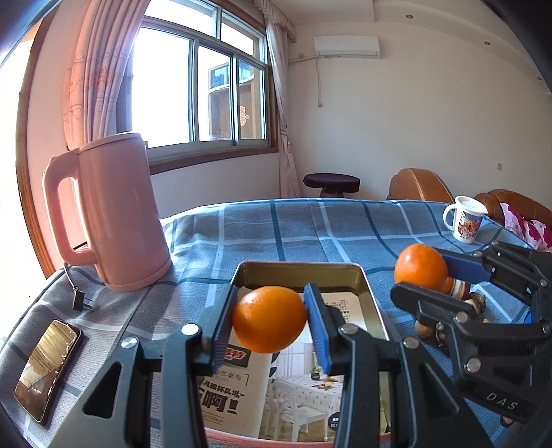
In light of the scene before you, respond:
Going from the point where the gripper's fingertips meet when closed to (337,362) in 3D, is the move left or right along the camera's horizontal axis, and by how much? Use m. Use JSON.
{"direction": "right", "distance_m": 0.025}

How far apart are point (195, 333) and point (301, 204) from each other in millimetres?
386

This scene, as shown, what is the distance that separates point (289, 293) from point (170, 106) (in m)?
1.44

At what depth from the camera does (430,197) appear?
104.1 cm

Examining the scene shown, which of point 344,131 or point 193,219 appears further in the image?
point 344,131

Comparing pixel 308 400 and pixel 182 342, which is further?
pixel 308 400

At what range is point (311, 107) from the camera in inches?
86.08

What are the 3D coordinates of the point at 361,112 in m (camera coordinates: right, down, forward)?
(1.051, -1.420, 1.968)

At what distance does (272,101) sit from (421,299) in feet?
8.04

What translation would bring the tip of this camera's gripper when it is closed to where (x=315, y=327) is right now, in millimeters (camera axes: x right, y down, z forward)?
(21, 7, -43)

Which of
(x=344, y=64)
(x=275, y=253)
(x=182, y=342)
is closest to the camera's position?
(x=182, y=342)

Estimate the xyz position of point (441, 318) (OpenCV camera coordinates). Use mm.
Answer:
(85, 41, 73)

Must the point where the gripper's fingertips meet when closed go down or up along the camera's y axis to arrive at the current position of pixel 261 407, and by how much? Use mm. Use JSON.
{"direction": "down", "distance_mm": 103}

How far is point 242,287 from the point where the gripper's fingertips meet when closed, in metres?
0.14

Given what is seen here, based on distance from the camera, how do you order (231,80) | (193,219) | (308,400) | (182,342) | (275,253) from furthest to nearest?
(231,80)
(193,219)
(275,253)
(308,400)
(182,342)

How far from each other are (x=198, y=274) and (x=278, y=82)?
2.33 meters

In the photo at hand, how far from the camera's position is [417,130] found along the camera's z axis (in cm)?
173.4

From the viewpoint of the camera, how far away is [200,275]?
29.7 cm

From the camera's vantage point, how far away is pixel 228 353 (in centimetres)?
17.6

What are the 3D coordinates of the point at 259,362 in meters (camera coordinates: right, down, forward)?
(-0.010, 0.118, 0.171)

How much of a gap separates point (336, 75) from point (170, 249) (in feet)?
8.66

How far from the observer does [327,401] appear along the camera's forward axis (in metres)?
0.13

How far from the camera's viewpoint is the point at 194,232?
390mm

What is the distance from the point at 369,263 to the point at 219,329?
29.1 cm

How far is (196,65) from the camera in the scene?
1.06 m

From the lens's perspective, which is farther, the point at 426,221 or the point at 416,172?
the point at 416,172

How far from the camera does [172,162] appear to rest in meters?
1.09
